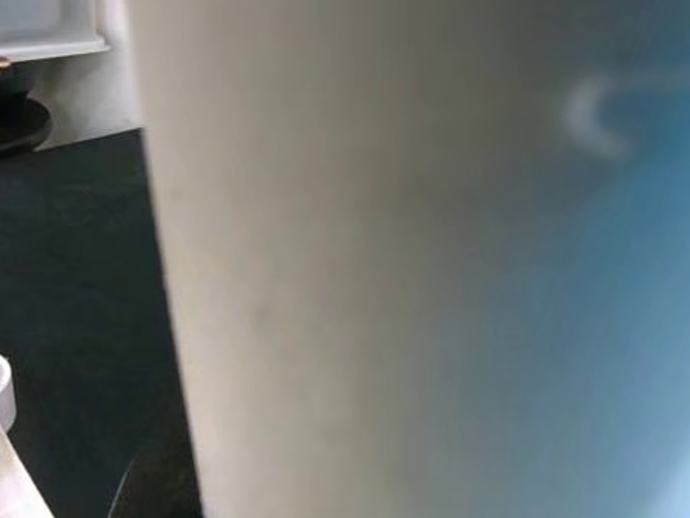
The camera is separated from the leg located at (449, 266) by 52 millimetres.
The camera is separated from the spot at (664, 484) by 61 millimetres.
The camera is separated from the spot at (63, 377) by 391 millimetres.
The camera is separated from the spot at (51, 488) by 322 millimetres.
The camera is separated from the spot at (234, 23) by 52 millimetres.
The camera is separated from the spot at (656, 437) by 58 millimetres.
